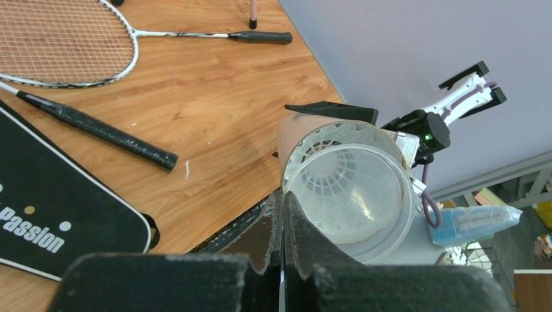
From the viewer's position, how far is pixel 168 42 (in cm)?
58.7

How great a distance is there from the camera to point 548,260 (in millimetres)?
3841

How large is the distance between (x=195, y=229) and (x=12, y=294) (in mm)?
212

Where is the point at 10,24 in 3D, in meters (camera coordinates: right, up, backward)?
(-0.366, 0.181, -0.431)

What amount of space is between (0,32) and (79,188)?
0.811 ft

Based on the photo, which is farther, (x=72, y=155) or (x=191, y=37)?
(x=191, y=37)

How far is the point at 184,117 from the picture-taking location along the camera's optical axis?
1.765ft

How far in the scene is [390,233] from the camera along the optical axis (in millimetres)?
159

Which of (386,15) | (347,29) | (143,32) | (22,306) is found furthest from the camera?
(347,29)

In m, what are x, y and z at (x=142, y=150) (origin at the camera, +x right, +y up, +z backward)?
(-0.193, 0.008, -0.444)

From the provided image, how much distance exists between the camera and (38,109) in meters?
0.406

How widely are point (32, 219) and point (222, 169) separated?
27.1 cm

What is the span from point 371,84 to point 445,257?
0.554m

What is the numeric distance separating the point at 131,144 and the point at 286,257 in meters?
0.420

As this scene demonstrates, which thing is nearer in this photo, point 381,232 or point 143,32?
point 381,232

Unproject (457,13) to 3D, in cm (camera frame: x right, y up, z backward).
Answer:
(43.3, 34.0, -70.6)

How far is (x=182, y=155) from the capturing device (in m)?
0.504

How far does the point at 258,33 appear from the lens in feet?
2.410

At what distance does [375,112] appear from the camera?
0.383 meters

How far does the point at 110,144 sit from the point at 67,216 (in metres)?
0.123

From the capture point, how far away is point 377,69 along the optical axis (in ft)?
2.856

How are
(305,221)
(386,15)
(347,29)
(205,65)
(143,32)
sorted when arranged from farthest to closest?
(347,29)
(386,15)
(205,65)
(143,32)
(305,221)
